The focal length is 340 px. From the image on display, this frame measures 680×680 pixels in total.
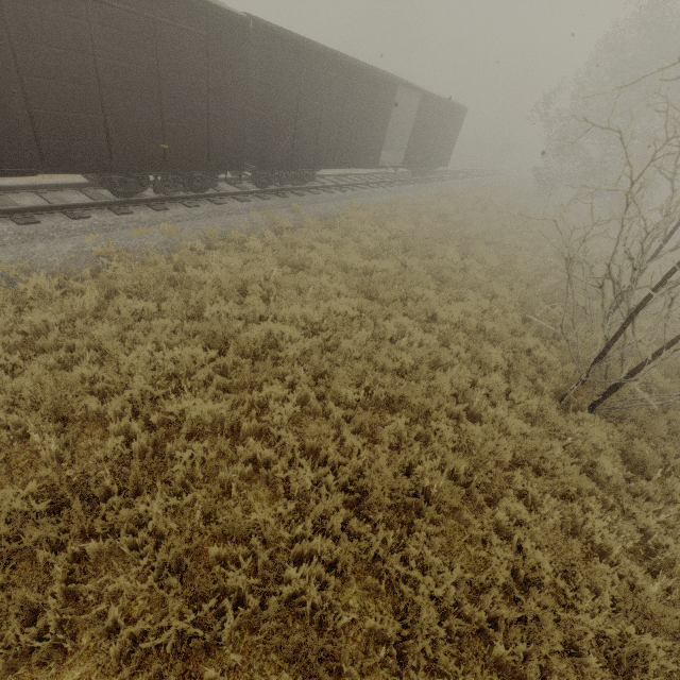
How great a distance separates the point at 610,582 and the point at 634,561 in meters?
1.01

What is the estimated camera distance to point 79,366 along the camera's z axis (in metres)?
5.23

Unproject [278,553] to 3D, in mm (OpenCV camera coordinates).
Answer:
(-715, 2493, 3979)

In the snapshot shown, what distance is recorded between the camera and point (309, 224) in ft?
39.6

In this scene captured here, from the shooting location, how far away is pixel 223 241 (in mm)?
9617

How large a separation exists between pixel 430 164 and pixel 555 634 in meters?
24.4

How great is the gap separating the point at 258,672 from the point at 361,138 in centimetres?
1709

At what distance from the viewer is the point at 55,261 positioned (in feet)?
23.1

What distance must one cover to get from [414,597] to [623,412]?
21.7ft

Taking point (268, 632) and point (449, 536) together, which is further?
point (449, 536)

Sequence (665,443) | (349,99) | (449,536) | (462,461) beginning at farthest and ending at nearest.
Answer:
(349,99), (665,443), (462,461), (449,536)

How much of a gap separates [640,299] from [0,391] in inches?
749

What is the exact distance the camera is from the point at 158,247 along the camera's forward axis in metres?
8.61

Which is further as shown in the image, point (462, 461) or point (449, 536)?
point (462, 461)

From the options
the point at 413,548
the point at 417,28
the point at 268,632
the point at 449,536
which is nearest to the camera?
the point at 268,632

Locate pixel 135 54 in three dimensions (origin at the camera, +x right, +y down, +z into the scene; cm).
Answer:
(-441, -615, 732)

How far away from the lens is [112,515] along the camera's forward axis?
3.70 m

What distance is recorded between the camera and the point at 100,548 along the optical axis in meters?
3.53

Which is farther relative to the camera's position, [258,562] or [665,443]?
[665,443]

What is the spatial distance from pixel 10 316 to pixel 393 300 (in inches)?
315

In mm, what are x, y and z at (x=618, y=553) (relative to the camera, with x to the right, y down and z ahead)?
(3723, 2844, 4539)

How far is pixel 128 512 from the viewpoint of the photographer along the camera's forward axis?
3.67m

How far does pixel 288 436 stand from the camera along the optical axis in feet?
17.0
